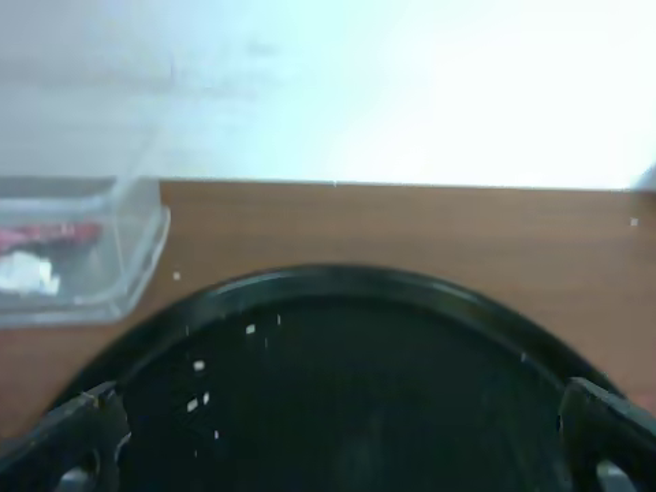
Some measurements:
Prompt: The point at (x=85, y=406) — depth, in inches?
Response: 3.3

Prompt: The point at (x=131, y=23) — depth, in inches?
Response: 20.1

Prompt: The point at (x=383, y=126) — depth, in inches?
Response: 23.0

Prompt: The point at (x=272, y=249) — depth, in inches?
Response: 18.4

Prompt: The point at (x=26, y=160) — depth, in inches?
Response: 23.2

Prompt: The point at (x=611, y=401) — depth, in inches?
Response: 3.0

